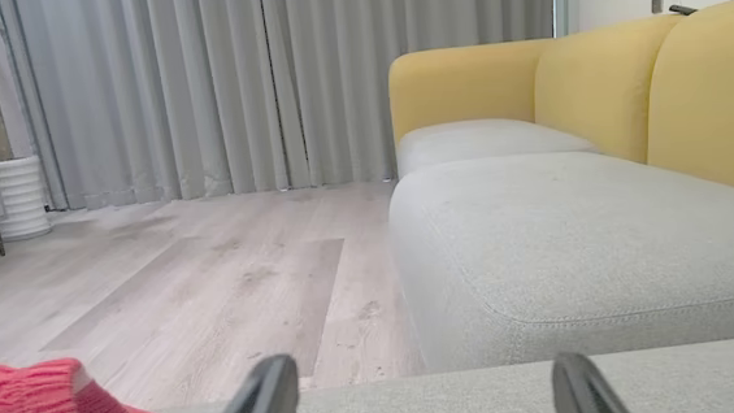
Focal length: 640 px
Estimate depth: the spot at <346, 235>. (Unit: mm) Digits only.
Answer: 2502
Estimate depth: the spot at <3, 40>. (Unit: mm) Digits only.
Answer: 3699
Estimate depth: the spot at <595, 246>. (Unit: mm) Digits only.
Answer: 744
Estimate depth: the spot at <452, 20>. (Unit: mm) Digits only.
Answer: 3649
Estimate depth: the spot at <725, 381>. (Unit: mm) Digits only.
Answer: 362
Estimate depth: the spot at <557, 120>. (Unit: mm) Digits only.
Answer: 2423
